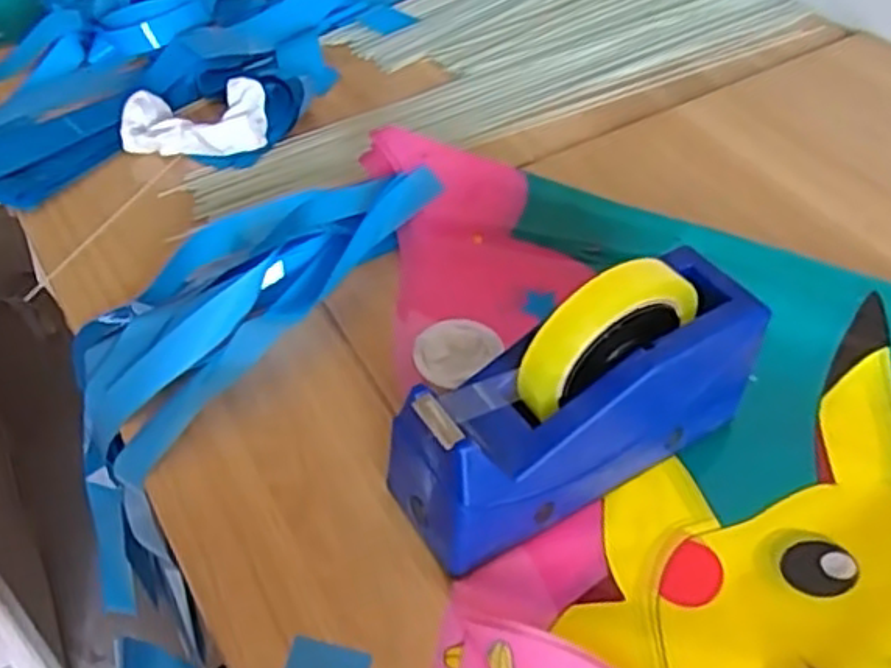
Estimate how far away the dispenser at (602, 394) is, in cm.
45.5
